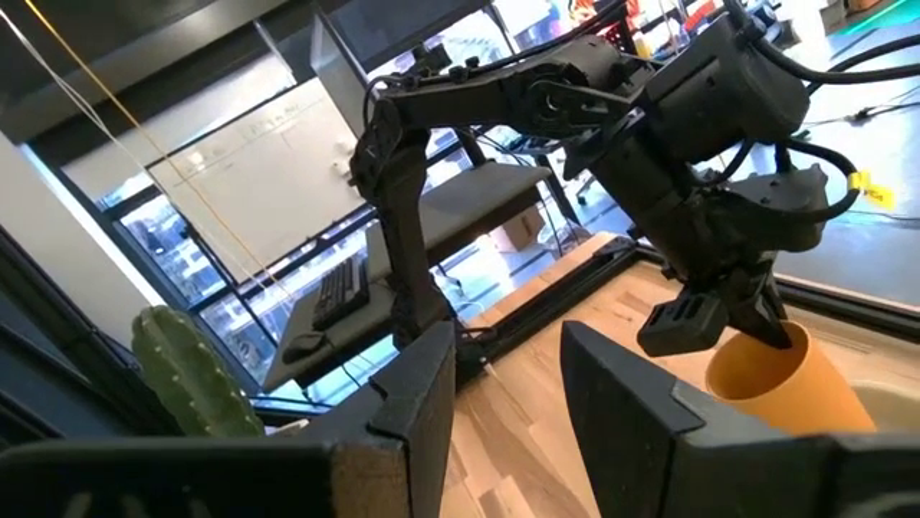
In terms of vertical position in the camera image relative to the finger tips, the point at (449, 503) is further down.
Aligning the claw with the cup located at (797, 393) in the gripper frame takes 19 cm right and 12 cm down.
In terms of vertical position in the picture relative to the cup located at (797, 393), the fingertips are further up.
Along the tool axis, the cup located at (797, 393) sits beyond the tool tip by 14 cm.
